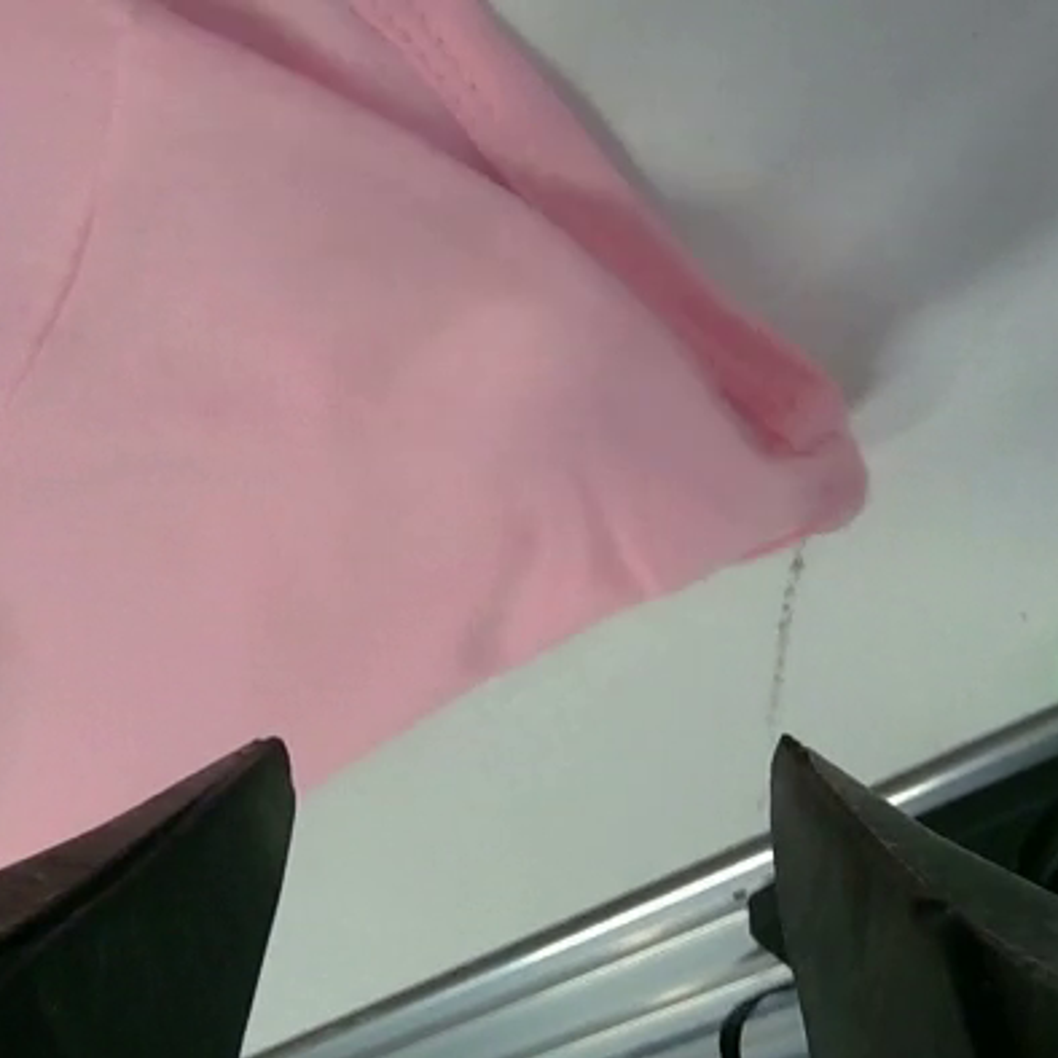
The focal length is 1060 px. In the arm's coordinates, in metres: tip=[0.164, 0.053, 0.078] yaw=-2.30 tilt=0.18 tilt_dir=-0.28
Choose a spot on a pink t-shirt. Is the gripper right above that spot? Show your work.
Pink t-shirt: at (194, 377)
Spot straight below the gripper: (571, 484)
Error right in the image ≈ -0.071 m
Error up in the image ≈ 0.021 m
Image right, in the arm's axes = (cos(yaw), sin(yaw)) = (cos(-2.30), sin(-2.30)) = (-0.666, -0.746)
Image up, in the arm's axes = (-sin(yaw), cos(yaw)) = (0.746, -0.666)
Move = error right · image right + error up · image up = -0.071 · (-0.666, -0.746) + 0.021 · (0.746, -0.666) = (0.063, 0.039) m
Goal = tip + move = (0.164, 0.053) + (0.063, 0.039) = (0.227, 0.092) m
Distance to move = √(0.063² + 0.039²) = 0.074 m
Lined up (within 0.02 m)? 0.074 ≥ 0.02, so no
